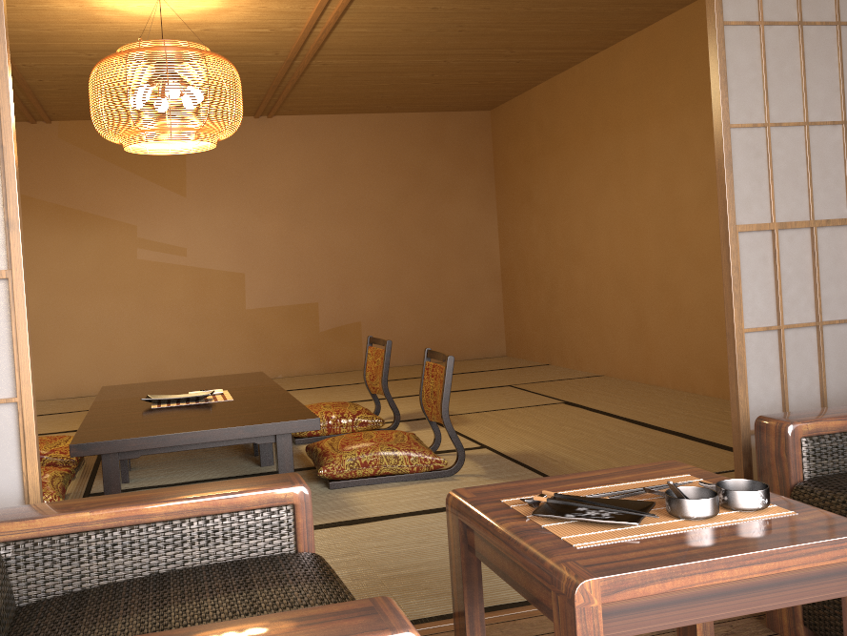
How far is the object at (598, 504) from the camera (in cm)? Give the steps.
Edge pixels: (539, 494), (651, 510)
Actual size ≈ 19.5 cm
Size in the image = √((651 - 539)² + (510 - 494)²) = 113 px
Focal length ≈ 840 px
Distance from the camera = focal length · actual size / size in the image = 840 · 19.5 / 113 = 145.0 cm
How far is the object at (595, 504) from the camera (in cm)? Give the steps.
Edge pixels: (534, 497), (651, 509)
Actual size ≈ 20.0 cm
Size in the image = √((651 - 534)² + (509 - 497)²) = 118 px
Distance from the camera = focal length · actual size / size in the image = 840 · 20.0 / 118 = 142.4 cm
